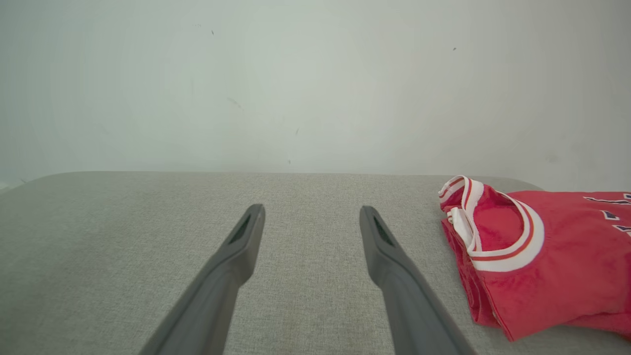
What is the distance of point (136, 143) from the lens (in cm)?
73.0

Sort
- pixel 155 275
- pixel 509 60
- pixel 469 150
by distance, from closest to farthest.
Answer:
pixel 155 275 < pixel 509 60 < pixel 469 150

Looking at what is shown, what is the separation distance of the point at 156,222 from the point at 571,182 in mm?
1003

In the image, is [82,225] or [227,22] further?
[227,22]

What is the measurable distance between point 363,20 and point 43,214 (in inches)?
27.08

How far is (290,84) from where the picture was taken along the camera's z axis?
60.4 cm

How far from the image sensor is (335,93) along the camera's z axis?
605 mm

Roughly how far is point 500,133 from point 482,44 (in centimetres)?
22.4

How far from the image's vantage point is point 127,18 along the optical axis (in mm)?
561

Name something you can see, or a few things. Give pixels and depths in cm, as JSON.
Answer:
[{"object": "garment", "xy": [537, 261], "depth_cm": 19.8}]

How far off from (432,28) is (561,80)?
0.335 metres

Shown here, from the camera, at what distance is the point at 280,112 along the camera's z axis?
642 mm

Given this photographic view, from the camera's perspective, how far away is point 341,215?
1.052ft

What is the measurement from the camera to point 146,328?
203 mm

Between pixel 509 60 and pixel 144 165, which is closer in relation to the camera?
pixel 509 60

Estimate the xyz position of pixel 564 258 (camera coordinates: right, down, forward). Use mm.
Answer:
(215, 53, 198)

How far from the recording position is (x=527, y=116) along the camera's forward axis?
23.03 inches

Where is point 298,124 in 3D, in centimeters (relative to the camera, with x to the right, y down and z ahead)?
(-4.4, -19.7, 65.5)
